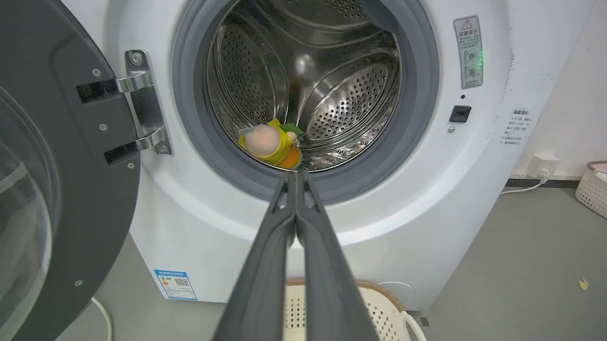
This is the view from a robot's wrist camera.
<question>Quick one: depth of pixel (332, 170) (millimetres)?</question>
<answer>About 432 millimeters from the camera.</answer>
<question>distance pixel (332, 170) and pixel (477, 304)
Report lengths in millimetres.</question>
<answer>The distance is about 520 millimeters.</answer>
<question>Between pixel (133, 18) and pixel (53, 40), how far is it (millimetres)?</question>
<answer>Around 90 millimeters.</answer>
<question>Does pixel (131, 166) fall at a range of less than 500 millimeters from the camera? Yes or no?</question>
<answer>yes</answer>
